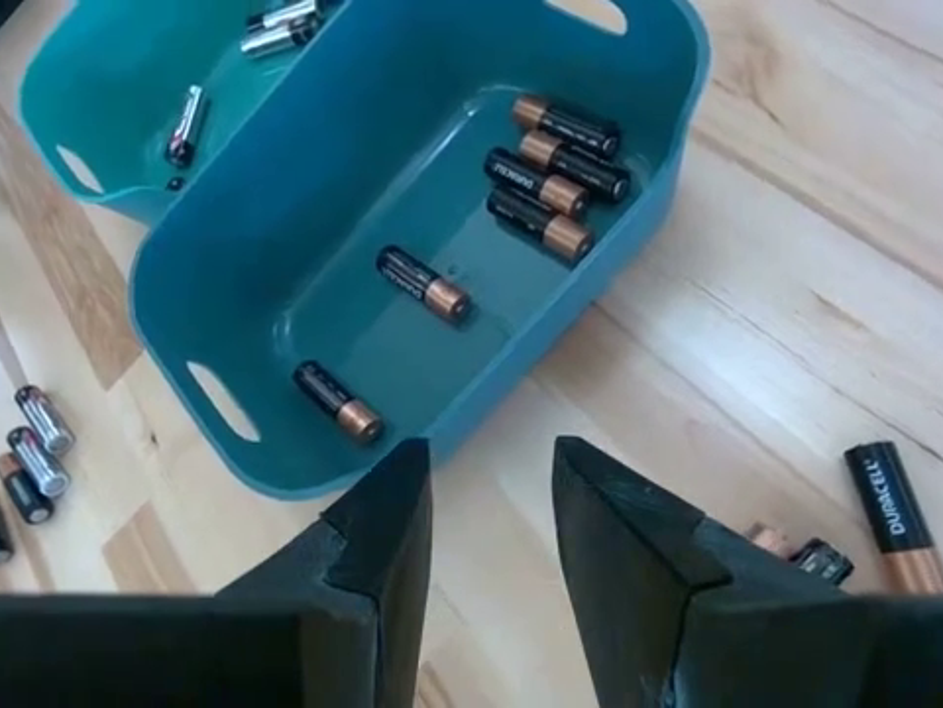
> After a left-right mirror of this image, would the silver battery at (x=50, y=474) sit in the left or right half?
right
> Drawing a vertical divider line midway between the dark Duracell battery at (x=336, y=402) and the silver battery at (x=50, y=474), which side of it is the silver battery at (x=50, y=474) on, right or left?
left
